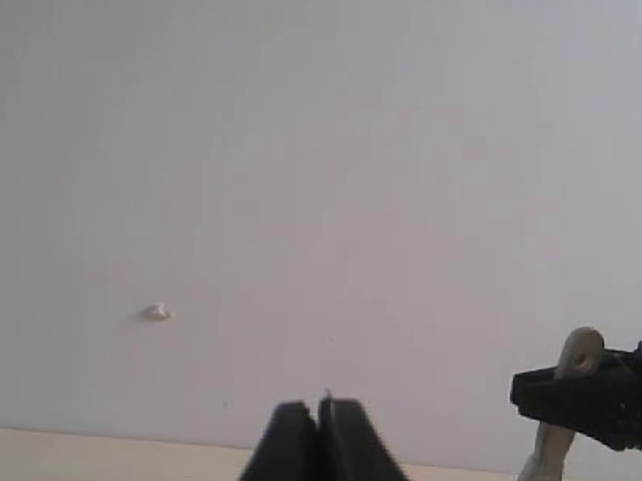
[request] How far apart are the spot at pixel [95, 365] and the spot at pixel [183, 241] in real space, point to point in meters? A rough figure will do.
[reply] 0.14 metres
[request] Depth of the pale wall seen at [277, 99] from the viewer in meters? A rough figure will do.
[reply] 0.66 metres
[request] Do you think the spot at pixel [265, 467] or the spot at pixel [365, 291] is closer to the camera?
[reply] the spot at pixel [265, 467]
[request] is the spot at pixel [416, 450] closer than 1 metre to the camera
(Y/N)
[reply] Y
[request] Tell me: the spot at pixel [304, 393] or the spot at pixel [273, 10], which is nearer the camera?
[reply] the spot at pixel [273, 10]
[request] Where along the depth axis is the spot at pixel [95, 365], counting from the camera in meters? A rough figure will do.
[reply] 0.69 metres
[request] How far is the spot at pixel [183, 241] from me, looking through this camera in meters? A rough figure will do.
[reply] 0.68 metres
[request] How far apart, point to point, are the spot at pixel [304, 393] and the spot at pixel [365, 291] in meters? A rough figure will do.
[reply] 0.12 metres
